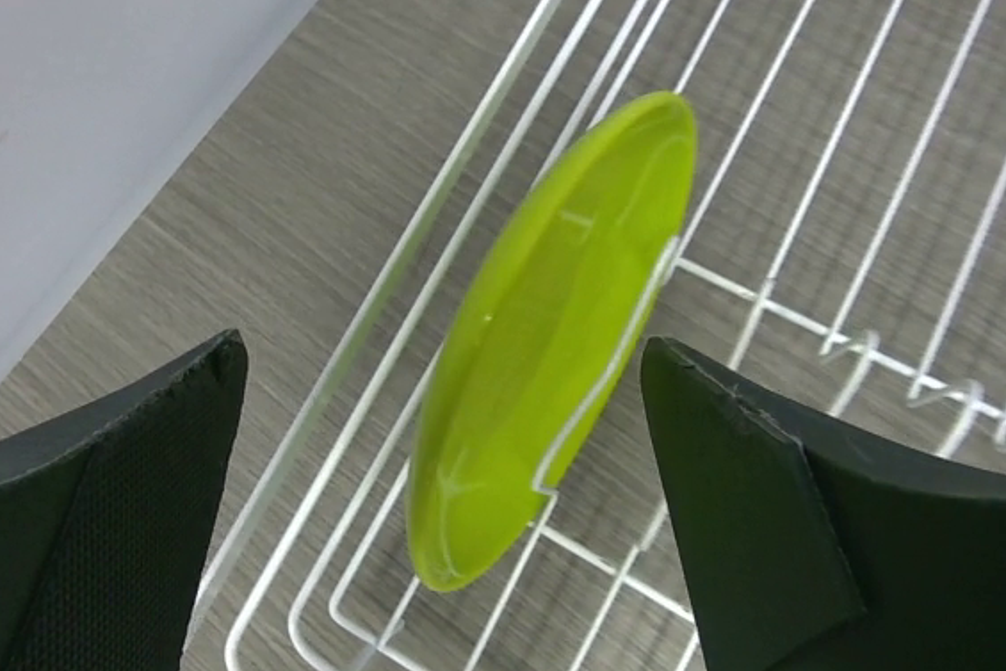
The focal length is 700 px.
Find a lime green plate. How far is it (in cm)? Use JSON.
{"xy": [554, 335], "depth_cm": 19.8}
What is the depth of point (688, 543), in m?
0.12
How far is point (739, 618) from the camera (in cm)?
10.1
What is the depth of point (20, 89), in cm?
25.4
